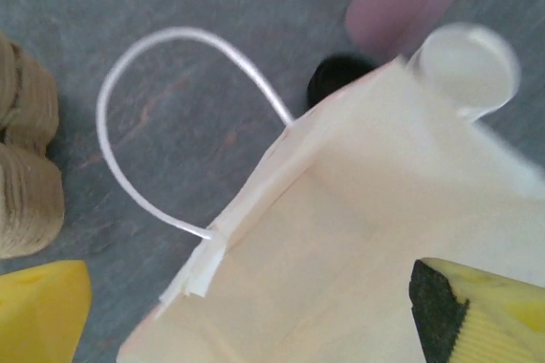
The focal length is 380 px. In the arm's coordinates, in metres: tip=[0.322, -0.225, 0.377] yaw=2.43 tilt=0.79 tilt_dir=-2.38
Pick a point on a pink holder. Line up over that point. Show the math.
Pink holder: pixel (400, 2)
Spot straight below the gripper: (217, 272)
Offset right in the image ≈ 0.191 m
Offset up in the image ≈ 0.277 m
Image right, in the arm's axes = (cos(yaw), sin(yaw)) = (cos(2.43), sin(2.43)) = (-0.757, 0.653)
Image up, in the arm's axes = (-sin(yaw), cos(yaw)) = (-0.653, -0.757)
Move = offset right * image right + offset up * image up = 0.191 * (-0.757, 0.653) + 0.277 * (-0.653, -0.757) = (-0.325, -0.085) m
Target = tip + move = (0.322, -0.225) + (-0.325, -0.085) = (-0.003, -0.310) m
Distance to move = sqrt((-0.325)^2 + (-0.085)^2) = 0.336 m
Lined up before moving (within 0.02 m)? 0.336 >= 0.02, so no
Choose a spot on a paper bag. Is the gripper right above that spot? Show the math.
Paper bag: pixel (285, 288)
Spot straight below the gripper: (217, 272)
Offset right in the image ≈ 0.076 m
Offset up in the image ≈ -0.018 m
Image right, in the arm's axes = (cos(yaw), sin(yaw)) = (cos(2.43), sin(2.43)) = (-0.757, 0.653)
Image up, in the arm's axes = (-sin(yaw), cos(yaw)) = (-0.653, -0.757)
Move = offset right * image right + offset up * image up = 0.076 * (-0.757, 0.653) + (-0.018) * (-0.653, -0.757) = (-0.046, 0.063) m
Target = tip + move = (0.322, -0.225) + (-0.046, 0.063) = (0.276, -0.162) m
Distance to move = sqrt((-0.046)^2 + 0.063^2) = 0.078 m
Lined up (within 0.02 m)? 0.078 >= 0.02, so no
